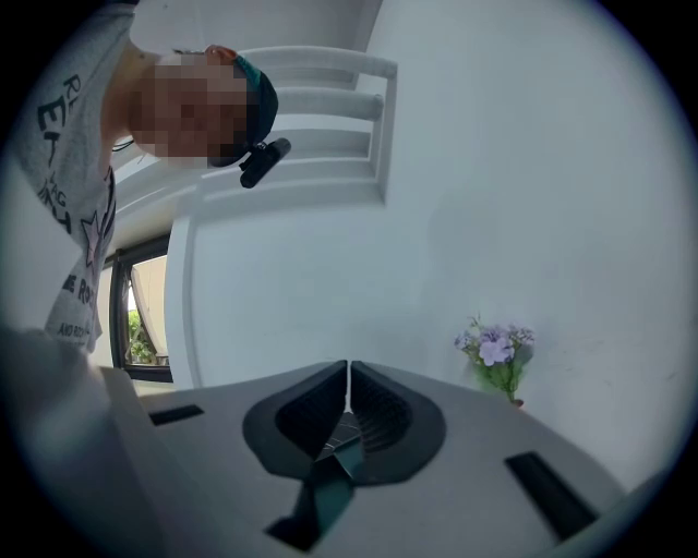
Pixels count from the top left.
- distance camera pixel (326, 371)
I need it in millimetres.
- ~93 mm
- Compute the norm of the vector from pixel (392, 252) to pixel (319, 187). I need it in millimetres.
- ~488 mm
- Tell me the distance from the viewpoint to pixel (319, 187). I need it in millimetres.
- ~763 mm
